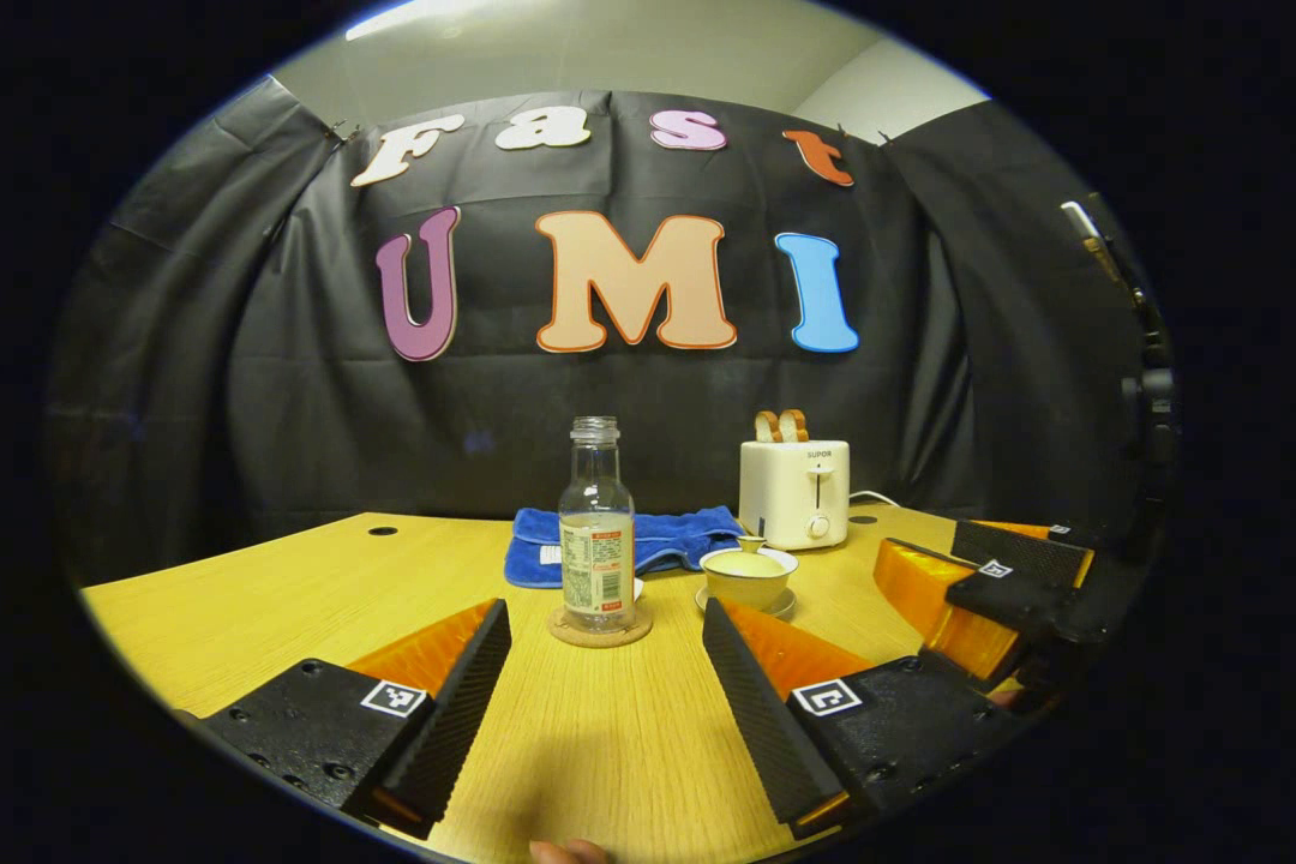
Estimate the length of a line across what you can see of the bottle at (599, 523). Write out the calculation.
True span ≈ 5.3 cm
Edges: (561, 525), (633, 523)
Span in the image = √((633 - 561)² + (525 - 523)²) = 72 px
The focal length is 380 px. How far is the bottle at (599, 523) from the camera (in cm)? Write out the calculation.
Depth = focal length × true span / span in the image = 380 × 5.3 / 72 = 28.0 cm
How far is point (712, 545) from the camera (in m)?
0.43
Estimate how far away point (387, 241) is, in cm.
59.7
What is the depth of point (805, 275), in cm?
61.9
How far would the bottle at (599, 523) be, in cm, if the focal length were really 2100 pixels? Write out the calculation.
Depth = focal length × true span / span in the image = 2100 × 5.3 / 72 = 154.6 cm
